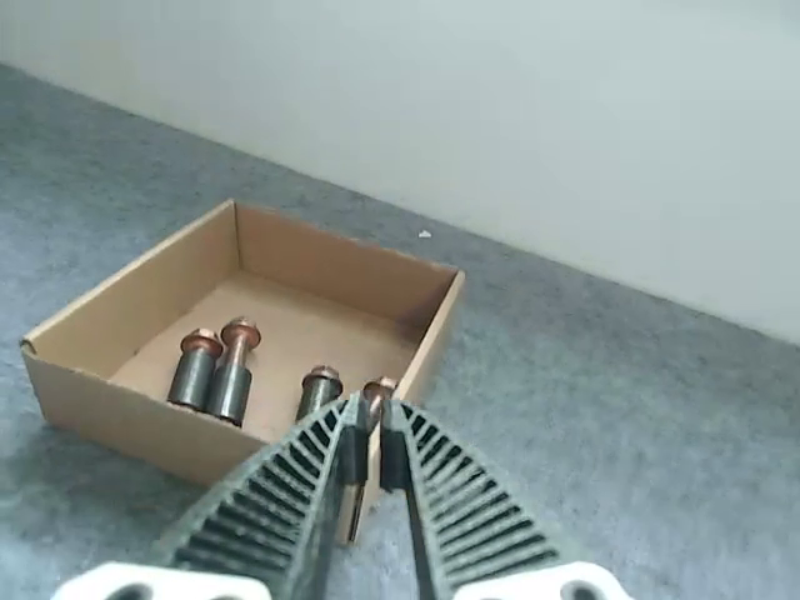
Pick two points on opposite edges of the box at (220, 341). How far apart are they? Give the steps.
True span ≈ 20.0 cm
Edge pixels: (43, 411), (426, 261)
Span in the image = sqrt((426 - 43)^2 + (411 - 261)^2) = 411 px
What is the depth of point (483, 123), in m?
0.42
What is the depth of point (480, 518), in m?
0.09
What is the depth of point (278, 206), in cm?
45.7
